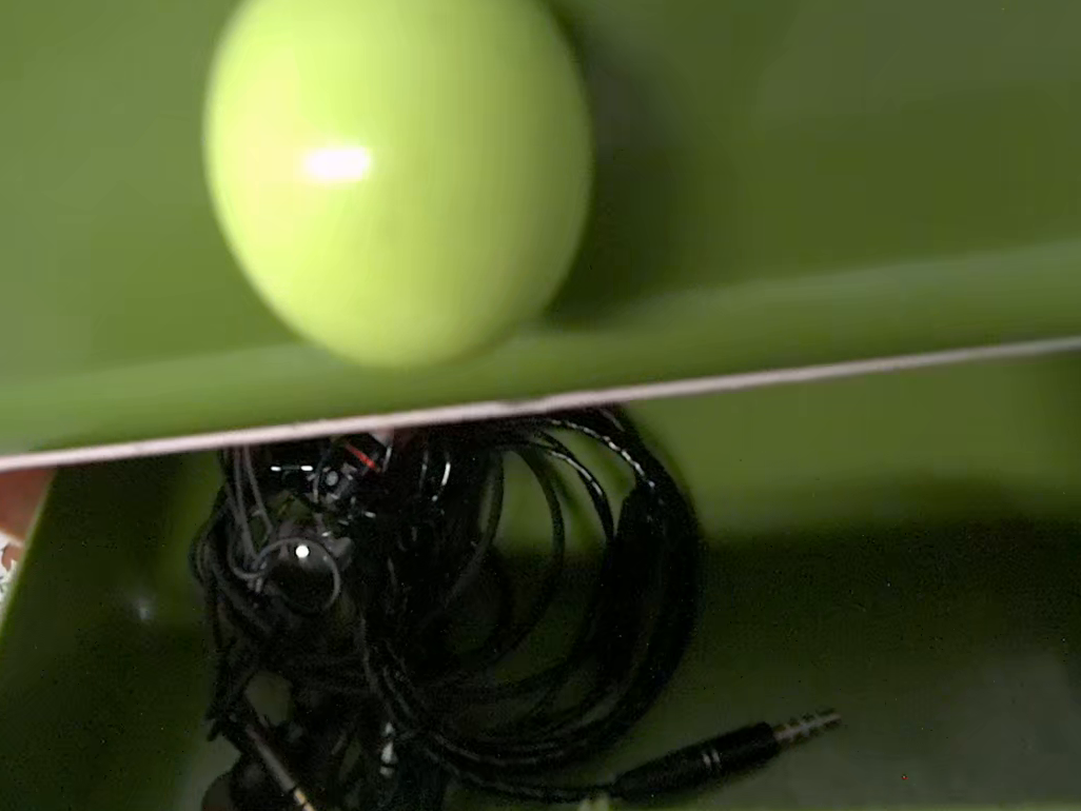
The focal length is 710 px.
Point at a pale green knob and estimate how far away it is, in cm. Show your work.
Location: (397, 117)
Opposite edges: (206, 161), (589, 129)
Apparent size = sqrt((589 - 206)^2 + (161 - 129)^2) = 384 px
Actual size: about 2.3 cm
Depth = focal length * actual size / apparent size = 710 * 2.3 / 384 = 4.3 cm
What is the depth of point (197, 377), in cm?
7.6
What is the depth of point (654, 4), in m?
0.045
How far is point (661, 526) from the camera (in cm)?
15.2
